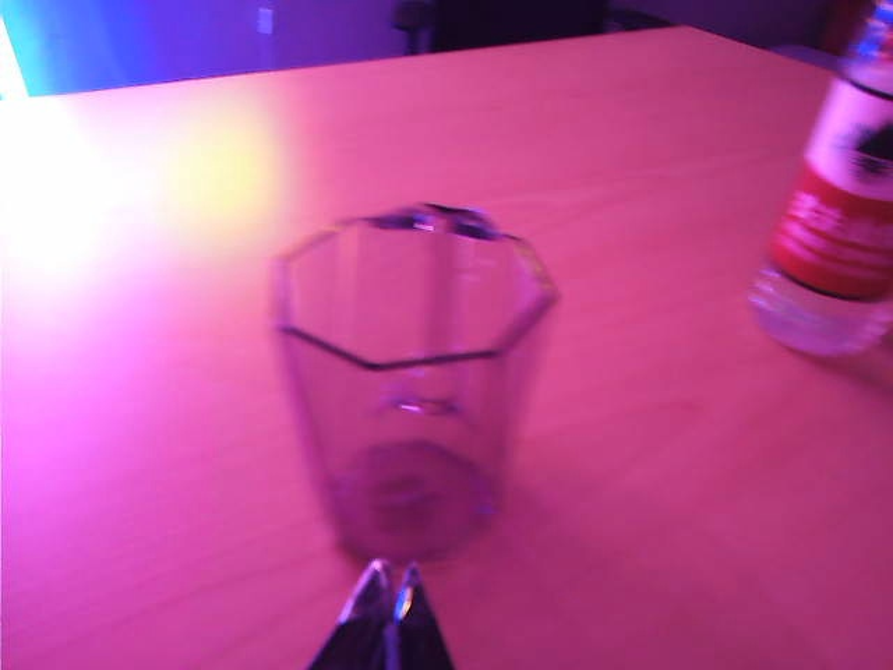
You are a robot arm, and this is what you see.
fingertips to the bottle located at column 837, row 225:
28 cm
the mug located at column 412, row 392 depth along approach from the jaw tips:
7 cm
